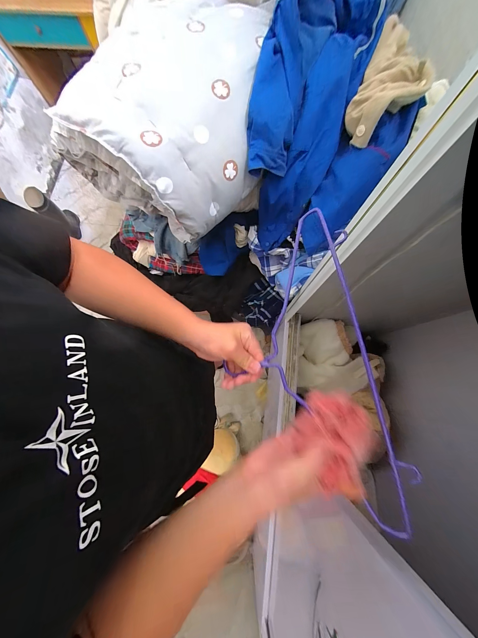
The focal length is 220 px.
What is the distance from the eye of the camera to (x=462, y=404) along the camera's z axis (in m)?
0.811

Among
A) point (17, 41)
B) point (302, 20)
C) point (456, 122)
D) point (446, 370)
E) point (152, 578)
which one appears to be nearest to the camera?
point (456, 122)

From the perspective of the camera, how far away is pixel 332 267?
0.499m

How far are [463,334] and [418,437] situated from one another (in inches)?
17.11

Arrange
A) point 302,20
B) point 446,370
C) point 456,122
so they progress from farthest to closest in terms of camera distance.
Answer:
point 446,370 → point 302,20 → point 456,122

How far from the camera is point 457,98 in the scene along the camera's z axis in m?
0.216

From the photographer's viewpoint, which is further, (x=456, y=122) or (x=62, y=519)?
(x=62, y=519)

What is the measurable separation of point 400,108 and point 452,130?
518 millimetres

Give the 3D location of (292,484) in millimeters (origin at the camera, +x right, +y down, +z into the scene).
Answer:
(66, 205, 274)

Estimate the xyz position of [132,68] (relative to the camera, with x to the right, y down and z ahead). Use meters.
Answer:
(-0.237, -0.556, 0.492)

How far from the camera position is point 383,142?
55.1cm

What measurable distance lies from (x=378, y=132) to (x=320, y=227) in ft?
0.800

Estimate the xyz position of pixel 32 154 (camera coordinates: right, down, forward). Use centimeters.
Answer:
(-137.2, -109.4, 146.9)

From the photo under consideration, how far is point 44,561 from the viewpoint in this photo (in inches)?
9.42

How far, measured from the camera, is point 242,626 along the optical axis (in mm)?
756

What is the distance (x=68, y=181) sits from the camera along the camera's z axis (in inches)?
65.40

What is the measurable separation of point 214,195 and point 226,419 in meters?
1.164

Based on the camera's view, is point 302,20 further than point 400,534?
Yes

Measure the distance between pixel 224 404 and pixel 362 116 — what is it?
1.363 m

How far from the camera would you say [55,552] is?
0.806ft

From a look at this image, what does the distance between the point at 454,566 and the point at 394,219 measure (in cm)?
86.0

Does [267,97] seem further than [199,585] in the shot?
Yes

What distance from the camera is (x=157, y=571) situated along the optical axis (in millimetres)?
253
